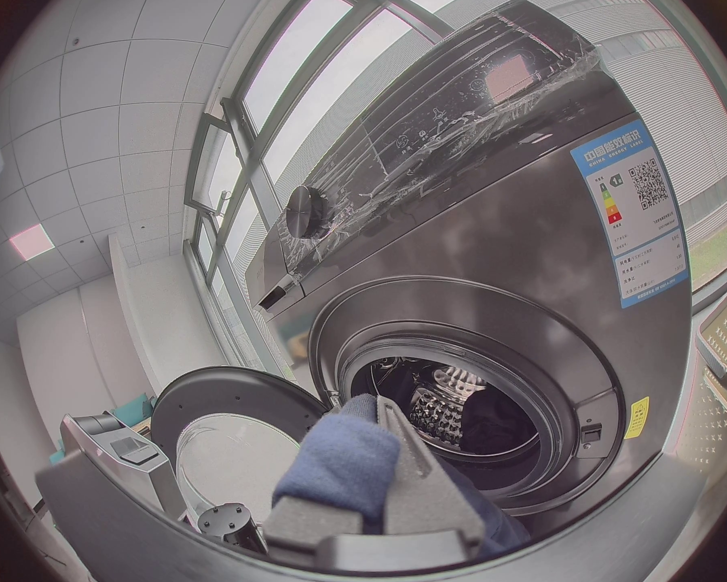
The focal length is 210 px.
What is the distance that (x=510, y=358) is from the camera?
16.4cm

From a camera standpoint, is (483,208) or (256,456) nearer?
(483,208)

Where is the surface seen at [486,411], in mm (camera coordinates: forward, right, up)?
(321, 226, -223)

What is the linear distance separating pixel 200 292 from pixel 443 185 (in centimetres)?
436.0

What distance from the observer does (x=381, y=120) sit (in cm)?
15.7

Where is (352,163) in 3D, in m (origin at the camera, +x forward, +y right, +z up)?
(0.189, -0.011, 0.127)

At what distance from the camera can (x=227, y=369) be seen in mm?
353

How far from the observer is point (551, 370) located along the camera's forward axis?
5.52 inches

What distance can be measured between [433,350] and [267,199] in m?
1.723

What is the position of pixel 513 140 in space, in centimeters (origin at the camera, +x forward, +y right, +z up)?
(10.4, 10.2, 10.2)

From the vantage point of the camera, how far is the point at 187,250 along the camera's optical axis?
3.411 meters

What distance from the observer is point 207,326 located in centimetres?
326.0

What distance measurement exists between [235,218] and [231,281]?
38.30 inches

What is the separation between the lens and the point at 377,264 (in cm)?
21.3

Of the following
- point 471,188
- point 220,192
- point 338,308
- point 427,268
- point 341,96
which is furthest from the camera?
point 220,192

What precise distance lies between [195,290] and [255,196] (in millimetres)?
3078

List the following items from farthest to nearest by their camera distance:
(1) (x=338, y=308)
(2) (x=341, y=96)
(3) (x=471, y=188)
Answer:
(2) (x=341, y=96)
(1) (x=338, y=308)
(3) (x=471, y=188)

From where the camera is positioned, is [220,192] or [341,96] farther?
[220,192]

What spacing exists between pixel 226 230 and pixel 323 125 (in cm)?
191.9

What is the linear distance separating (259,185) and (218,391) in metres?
1.663

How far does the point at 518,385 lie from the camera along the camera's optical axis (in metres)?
0.163

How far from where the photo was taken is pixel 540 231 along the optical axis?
0.382 feet

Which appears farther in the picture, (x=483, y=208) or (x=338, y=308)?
(x=338, y=308)
